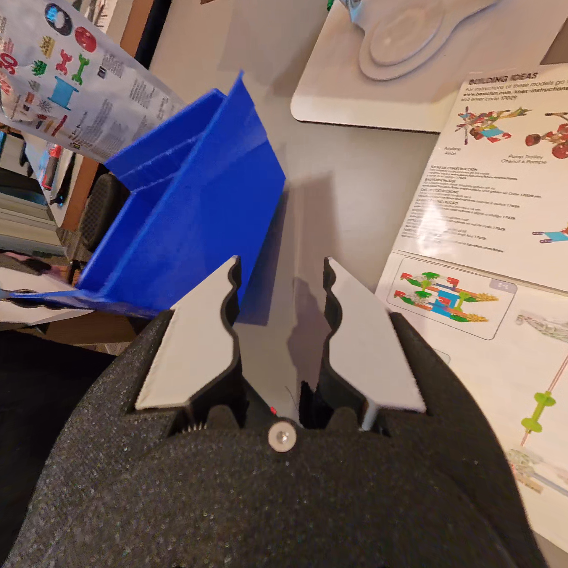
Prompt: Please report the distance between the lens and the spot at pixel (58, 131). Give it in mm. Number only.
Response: 350

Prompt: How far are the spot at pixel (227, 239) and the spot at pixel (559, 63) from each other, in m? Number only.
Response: 0.269

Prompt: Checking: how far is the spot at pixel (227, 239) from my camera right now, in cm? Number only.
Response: 20.3

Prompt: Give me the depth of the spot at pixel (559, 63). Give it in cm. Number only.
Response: 16.5

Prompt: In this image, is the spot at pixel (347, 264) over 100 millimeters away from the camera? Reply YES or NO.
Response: YES

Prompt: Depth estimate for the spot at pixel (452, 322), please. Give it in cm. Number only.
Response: 17.6

